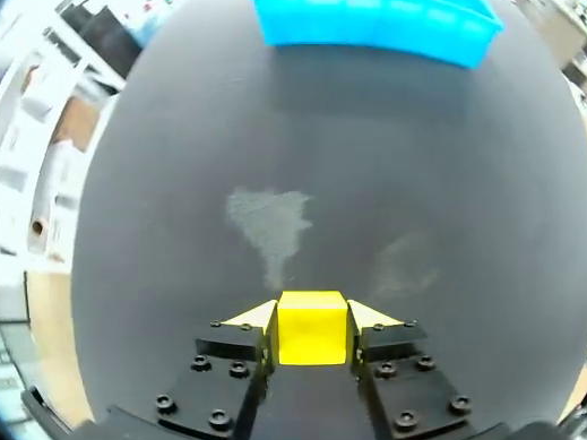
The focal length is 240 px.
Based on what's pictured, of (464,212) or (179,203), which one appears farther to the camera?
(179,203)

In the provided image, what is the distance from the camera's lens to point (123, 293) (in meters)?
0.18

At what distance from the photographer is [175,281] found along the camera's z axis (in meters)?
0.17

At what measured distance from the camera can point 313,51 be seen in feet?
0.61

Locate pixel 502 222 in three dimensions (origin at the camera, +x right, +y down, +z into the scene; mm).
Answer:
(167, 3, 136)

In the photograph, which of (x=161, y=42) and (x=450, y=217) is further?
(x=161, y=42)

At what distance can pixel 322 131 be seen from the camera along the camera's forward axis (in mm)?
171

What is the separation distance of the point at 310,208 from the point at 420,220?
0.255ft

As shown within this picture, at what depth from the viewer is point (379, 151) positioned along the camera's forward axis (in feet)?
0.53

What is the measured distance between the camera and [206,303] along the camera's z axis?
16.3 centimetres

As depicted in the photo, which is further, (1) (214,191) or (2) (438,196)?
(1) (214,191)

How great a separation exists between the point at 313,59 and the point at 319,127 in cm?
8.0

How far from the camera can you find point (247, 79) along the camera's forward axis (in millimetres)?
192

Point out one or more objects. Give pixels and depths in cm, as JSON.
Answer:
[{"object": "blue bin", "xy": [373, 17], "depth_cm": 13.8}]

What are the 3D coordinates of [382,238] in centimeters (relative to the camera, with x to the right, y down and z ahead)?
(6.0, 1.2, 15.2)

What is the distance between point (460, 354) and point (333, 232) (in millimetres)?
141

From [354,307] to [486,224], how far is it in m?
0.13

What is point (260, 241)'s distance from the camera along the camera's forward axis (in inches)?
6.46
